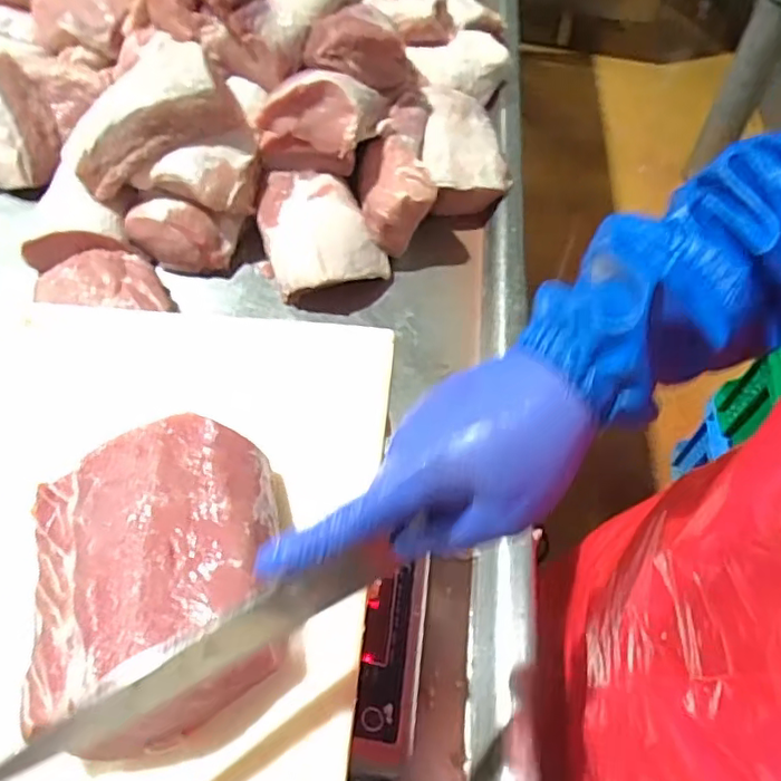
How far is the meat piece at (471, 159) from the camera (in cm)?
79.3
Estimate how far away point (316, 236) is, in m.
0.674
